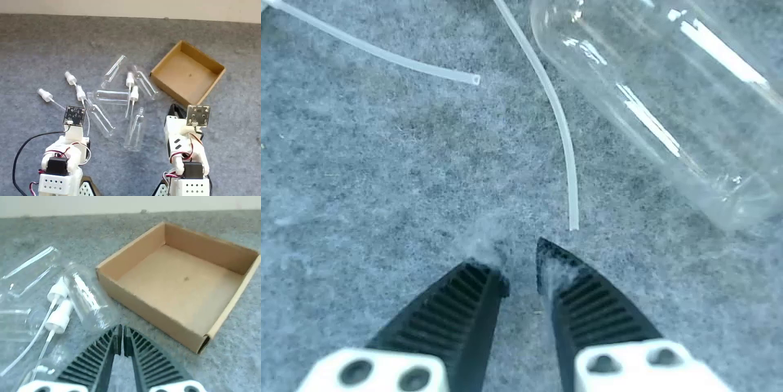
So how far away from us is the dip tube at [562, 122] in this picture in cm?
13.3

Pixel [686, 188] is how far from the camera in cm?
12.9

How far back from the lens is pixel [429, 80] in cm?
13.8

